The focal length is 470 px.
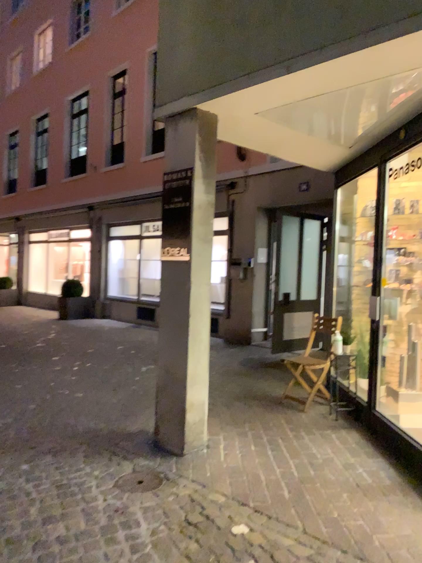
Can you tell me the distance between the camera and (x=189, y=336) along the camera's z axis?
10.6 feet

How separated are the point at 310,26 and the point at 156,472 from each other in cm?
277

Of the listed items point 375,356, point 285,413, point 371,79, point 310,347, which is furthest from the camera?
point 310,347

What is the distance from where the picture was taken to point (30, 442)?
11.7 ft

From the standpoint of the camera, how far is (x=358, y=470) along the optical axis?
3.09 metres

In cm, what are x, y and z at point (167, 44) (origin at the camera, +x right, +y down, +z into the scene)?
(-31, -165, 335)

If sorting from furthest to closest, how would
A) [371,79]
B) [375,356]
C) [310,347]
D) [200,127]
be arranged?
[310,347], [375,356], [200,127], [371,79]

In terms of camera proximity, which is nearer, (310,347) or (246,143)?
(246,143)

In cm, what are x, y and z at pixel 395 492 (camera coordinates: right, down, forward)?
(111, 129, 279)

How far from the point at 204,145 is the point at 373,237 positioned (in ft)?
5.27

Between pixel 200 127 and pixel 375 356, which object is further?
pixel 375 356

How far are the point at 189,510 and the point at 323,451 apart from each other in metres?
1.29

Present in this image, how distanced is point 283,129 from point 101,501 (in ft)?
9.11

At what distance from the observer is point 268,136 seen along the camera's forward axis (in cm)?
370

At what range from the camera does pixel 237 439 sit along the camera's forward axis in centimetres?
361

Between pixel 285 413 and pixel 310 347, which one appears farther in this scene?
pixel 310 347

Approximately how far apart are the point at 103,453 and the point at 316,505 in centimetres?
154

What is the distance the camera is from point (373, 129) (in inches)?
133

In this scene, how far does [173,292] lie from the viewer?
325 centimetres

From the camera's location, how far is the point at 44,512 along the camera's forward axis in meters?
2.51

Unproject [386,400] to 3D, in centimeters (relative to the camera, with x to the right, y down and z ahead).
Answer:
(152, 108, 403)

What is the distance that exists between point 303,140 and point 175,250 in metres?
1.44

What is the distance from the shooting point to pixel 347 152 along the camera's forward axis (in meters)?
4.04
